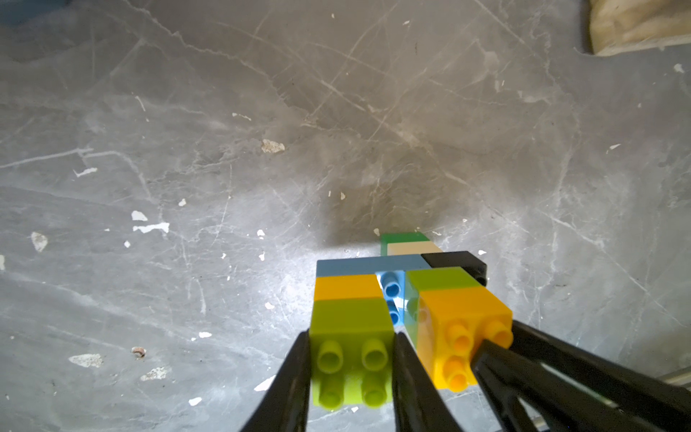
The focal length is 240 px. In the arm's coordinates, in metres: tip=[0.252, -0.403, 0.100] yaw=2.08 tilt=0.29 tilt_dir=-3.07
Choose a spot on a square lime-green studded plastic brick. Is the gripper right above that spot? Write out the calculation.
Square lime-green studded plastic brick: pixel (351, 327)
Where the gripper would land: (347, 348)
Error right in the picture ≈ 0.000 m
Error up in the picture ≈ 0.013 m
Picture right, in the arm's axes = (cos(yaw), sin(yaw)) = (cos(2.08), sin(2.08)) = (-0.487, 0.873)
Picture up, in the arm's axes = (-sin(yaw), cos(yaw)) = (-0.873, -0.487)
Move = error right * picture right + error up * picture up = 0.000 * (-0.487, 0.873) + 0.013 * (-0.873, -0.487) = (-0.011, -0.006) m
New position = tip + move = (0.252, -0.403) + (-0.011, -0.006) = (0.241, -0.409) m
Length of the move = sqrt((-0.011)^2 + (-0.006)^2) = 0.013 m
Lined up (within 0.02 m)? 0.013 < 0.02, so yes
